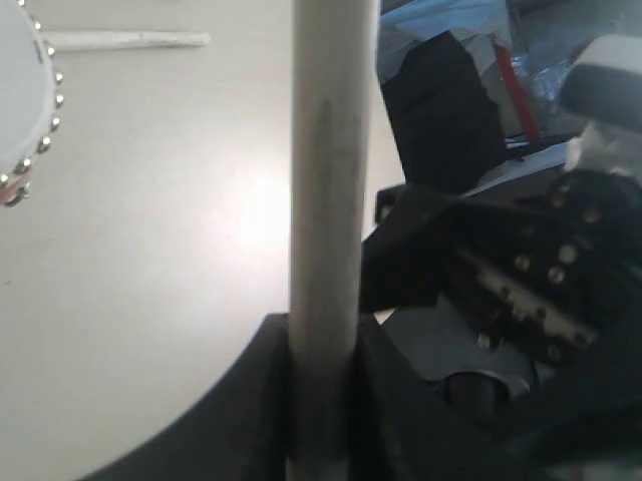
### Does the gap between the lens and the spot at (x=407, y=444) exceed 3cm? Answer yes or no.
yes

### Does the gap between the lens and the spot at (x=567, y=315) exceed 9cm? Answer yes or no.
yes

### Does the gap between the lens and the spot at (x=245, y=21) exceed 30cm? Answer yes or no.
yes

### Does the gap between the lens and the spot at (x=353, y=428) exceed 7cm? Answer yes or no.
yes

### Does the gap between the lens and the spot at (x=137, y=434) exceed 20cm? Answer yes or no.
yes

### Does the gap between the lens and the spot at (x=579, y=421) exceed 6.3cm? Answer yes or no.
yes

